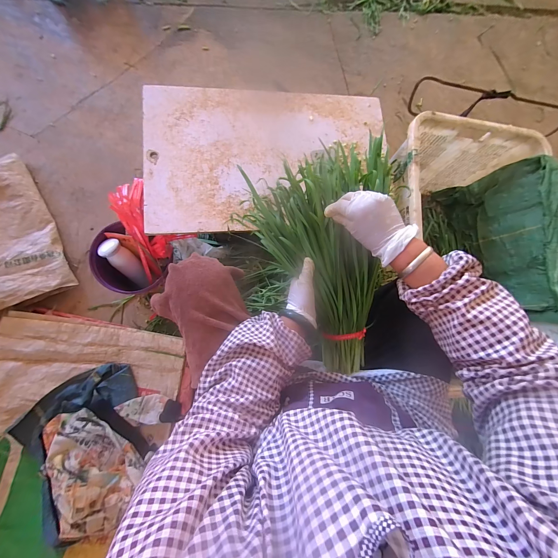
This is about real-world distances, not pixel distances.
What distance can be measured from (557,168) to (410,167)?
1.316 ft

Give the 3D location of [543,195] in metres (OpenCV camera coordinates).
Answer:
(0.755, -0.237, 0.715)

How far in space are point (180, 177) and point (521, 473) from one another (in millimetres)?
759

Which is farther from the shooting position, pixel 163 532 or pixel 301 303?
pixel 301 303

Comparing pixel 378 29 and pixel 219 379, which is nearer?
pixel 219 379

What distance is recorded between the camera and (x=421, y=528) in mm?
165

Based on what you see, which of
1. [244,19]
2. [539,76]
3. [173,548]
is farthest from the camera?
[539,76]

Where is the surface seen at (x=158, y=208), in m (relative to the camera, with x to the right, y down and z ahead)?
(-0.298, -0.175, 0.619)

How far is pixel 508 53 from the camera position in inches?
49.24

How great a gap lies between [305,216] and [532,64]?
1.757 meters

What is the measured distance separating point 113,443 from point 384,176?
38.06 inches

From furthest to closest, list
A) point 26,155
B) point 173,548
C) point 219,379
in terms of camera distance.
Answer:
point 26,155, point 219,379, point 173,548

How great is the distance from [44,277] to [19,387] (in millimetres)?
335

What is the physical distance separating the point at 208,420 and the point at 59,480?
659mm

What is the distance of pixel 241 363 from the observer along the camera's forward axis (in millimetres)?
376

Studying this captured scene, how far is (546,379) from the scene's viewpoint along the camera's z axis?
0.866 feet

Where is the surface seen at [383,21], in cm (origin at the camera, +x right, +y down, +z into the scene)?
(50.1, -123.5, 120.2)

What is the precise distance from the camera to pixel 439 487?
222 mm

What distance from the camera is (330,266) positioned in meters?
0.464

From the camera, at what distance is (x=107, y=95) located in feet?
3.340

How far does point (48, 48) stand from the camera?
1002 mm

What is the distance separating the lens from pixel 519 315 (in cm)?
30.3

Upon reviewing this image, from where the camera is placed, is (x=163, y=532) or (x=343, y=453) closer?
(x=163, y=532)
